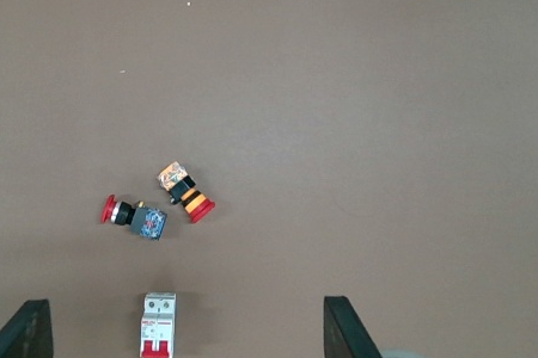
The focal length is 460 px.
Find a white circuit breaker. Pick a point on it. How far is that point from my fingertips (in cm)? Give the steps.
Where the fingertips would meet: pixel (187, 305), depth ≈ 16.4 cm
White circuit breaker: pixel (158, 323), depth ≈ 52.9 cm
Forward = object depth − fingertip depth = 52.9 − 16.4 = 36.5 cm
Right of the fingertips ≈ -5.7 cm
Down from the fingertips ≈ 15.4 cm
Straight-line distance = √(forward² + right² + down²) = √(36.5² + (-5.7)² + 15.4²) = 40.0 cm
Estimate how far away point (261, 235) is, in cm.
60.3
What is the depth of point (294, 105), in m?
0.620
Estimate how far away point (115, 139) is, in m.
0.609
